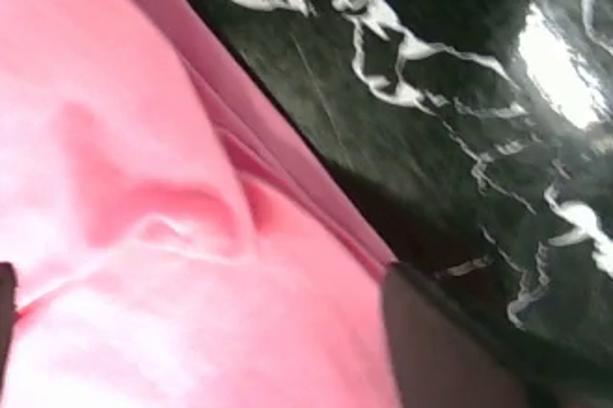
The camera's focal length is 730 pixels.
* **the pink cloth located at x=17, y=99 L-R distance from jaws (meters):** left 0.05
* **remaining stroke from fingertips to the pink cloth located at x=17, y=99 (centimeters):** 7
